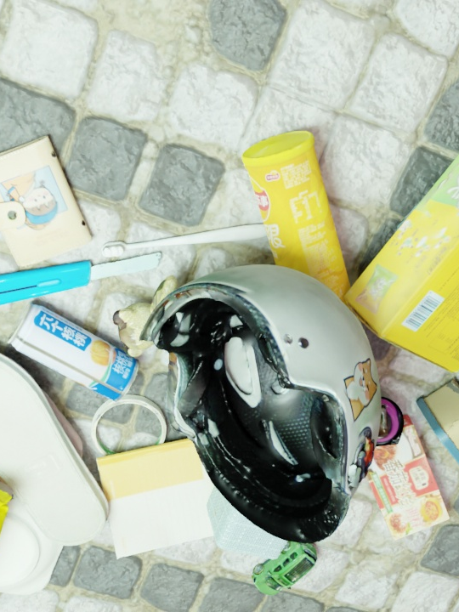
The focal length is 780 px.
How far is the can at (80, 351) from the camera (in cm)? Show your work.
Opposite edges: (20, 323), (131, 384)
Actual span across the view ~ 13.5 cm
Span in pixels = sqrt((131 - 20)**2 + (384 - 323)**2) = 127 px
Depth = focal length * actual span / span in pixels = 780 * 13.5 / 127 = 82.9 cm
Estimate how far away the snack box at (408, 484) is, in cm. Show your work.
Opposite edges: (404, 416), (444, 522)
Actual span across the view ~ 13.7 cm
Span in pixels = sqrt((444 - 404)**2 + (522 - 416)**2) = 113 px
Depth = focal length * actual span / span in pixels = 780 * 13.7 / 113 = 94.6 cm
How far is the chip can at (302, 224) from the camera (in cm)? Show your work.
Opposite edges: (296, 130), (337, 296)
Actual span across the view ~ 17.4 cm
Span in pixels = sqrt((337 - 296)**2 + (296 - 130)**2) = 171 px
Depth = focal length * actual span / span in pixels = 780 * 17.4 / 171 = 79.4 cm
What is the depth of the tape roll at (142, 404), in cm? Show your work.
Opposite edges: (90, 433), (165, 417)
Actual span across the view ~ 8.8 cm
Span in pixels = sqrt((165 - 90)**2 + (433 - 417)**2) = 77 px
Depth = focal length * actual span / span in pixels = 780 * 8.8 / 77 = 89.1 cm
